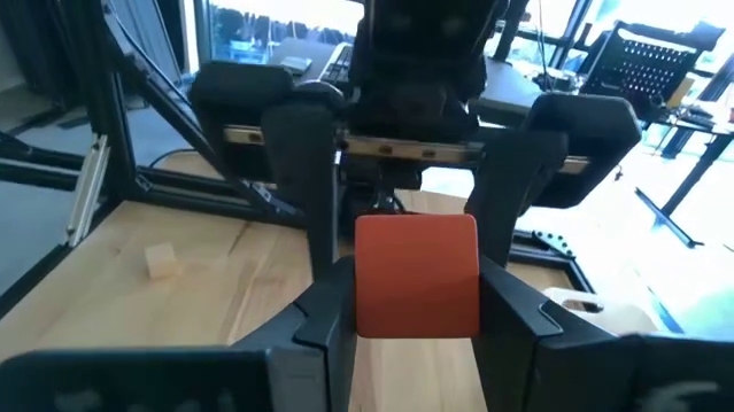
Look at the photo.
1. Pixel (x=651, y=211) closer than 130 cm to the lens? Format: JSON
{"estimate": false}
2. How far into the scene is pixel (x=460, y=380), counting from the camera? Use centimetres. Format: JSON
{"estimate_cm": 43.0}
3. Who's farther from the camera here, pixel (x=265, y=230) or pixel (x=489, y=313)? Format: JSON
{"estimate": "pixel (x=265, y=230)"}
4. Does pixel (x=488, y=382) appear deeper in the image than pixel (x=8, y=227)? Format: JSON
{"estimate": false}
5. Looking at this photo, what's the depth of pixel (x=363, y=258)? Use centimetres. Format: JSON
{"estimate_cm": 9.3}
6. I'm wondering how far pixel (x=8, y=227) is from pixel (x=489, y=313). Use centimetres. Format: JSON
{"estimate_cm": 64.0}
7. What is the Euclidean distance between pixel (x=363, y=258) and pixel (x=265, y=230)? Use centimetres. Format: JSON
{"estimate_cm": 51.4}
